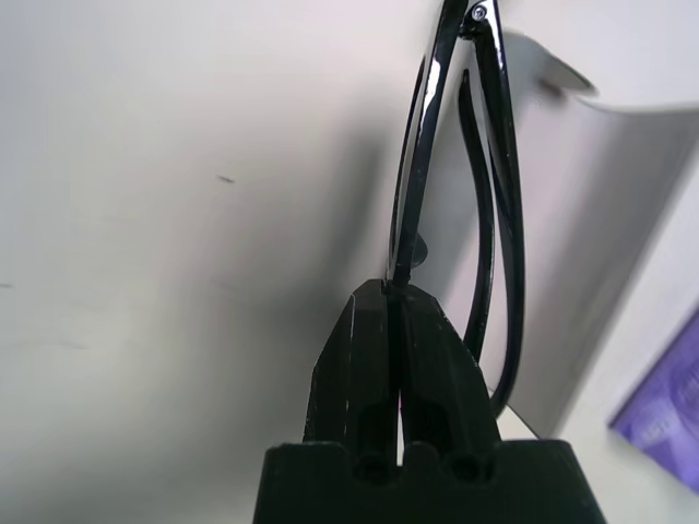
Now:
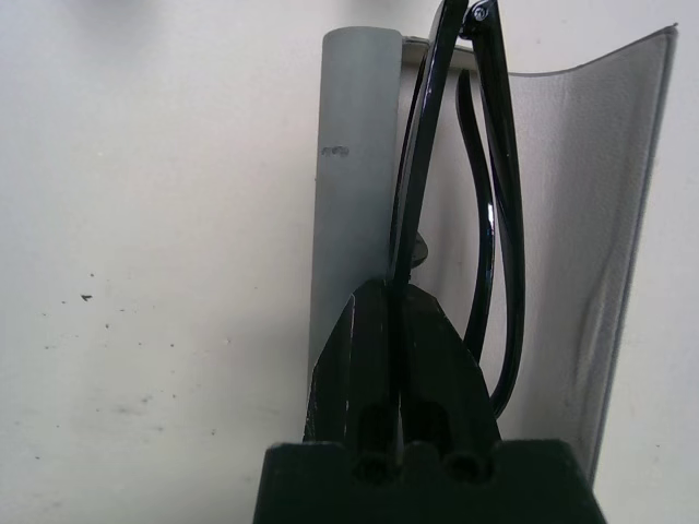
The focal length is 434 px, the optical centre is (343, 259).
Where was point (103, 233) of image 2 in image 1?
[244, 116]
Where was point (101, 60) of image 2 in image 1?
out of view
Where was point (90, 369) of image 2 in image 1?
[195, 233]
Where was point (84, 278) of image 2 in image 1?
[216, 152]
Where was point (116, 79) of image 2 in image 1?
out of view
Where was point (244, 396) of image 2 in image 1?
[311, 287]
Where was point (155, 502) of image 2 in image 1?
[212, 362]
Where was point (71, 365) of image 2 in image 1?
[180, 225]
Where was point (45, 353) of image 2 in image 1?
[161, 209]
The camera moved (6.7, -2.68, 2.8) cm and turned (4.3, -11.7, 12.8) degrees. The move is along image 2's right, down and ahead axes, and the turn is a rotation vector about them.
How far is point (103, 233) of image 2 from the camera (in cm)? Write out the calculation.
Match in image 1: (244, 116)
Lens distortion: small
With the camera's turn undone = (244, 116) rotated by (-4.3, 11.7, -12.8) degrees = (311, 169)
Disparity in x = 311 - 103 = 208 px
Pixels from centre = 311 - 343 = -32 px
Depth = (focal length · move right - pixels from centre · move ahead) / disparity = (434 · 6.7 - (-32) · 2.8) / 208 = (2907.8 - (-89.6)) / 208 = 2997.4 / 208 = 14.4 cm
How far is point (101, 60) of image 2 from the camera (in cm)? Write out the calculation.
Match in image 1: out of view, so can't triangulate
Estimated depth ≈ 13.3 cm
